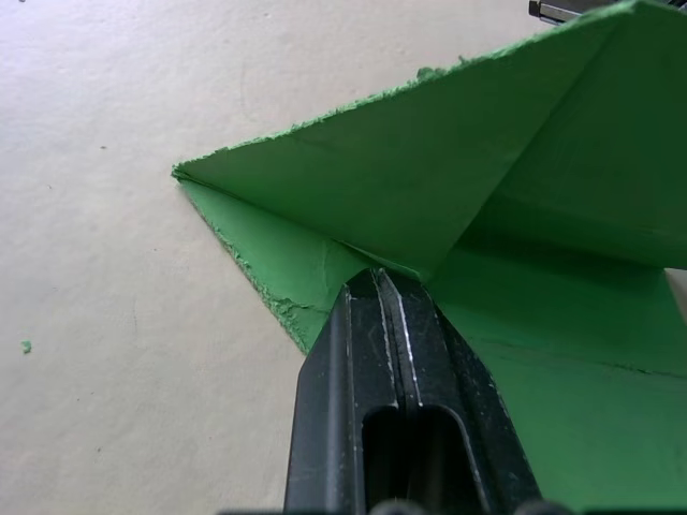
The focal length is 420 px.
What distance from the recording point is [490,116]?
0.206 ft

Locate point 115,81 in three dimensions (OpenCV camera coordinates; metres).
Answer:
(-0.067, -0.051, 0.122)

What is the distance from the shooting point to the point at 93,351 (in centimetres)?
8.4

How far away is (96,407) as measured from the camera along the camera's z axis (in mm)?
80

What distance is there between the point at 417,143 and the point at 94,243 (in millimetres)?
75

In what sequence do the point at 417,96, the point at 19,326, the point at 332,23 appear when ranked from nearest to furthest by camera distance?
1. the point at 417,96
2. the point at 19,326
3. the point at 332,23

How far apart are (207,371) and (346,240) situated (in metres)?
0.043

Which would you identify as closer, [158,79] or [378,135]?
[378,135]

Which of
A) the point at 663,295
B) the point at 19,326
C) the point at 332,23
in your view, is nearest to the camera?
the point at 19,326

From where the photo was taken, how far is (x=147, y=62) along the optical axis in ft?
0.422

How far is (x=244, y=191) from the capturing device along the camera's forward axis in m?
0.101

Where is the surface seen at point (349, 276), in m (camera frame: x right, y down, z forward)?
(0.001, 0.005, 0.099)

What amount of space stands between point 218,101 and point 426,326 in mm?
95

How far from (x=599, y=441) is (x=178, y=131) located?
0.130 m

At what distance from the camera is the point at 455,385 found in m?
0.061

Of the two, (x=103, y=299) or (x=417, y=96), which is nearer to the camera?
(x=417, y=96)

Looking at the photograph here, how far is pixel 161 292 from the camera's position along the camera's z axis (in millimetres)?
93

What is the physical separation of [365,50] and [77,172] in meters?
0.101

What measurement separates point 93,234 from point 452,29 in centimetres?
15.1

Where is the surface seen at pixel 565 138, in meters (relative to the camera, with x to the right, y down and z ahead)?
(0.035, -0.018, 0.066)

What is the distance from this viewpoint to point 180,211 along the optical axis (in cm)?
10.4

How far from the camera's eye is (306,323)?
0.302 feet
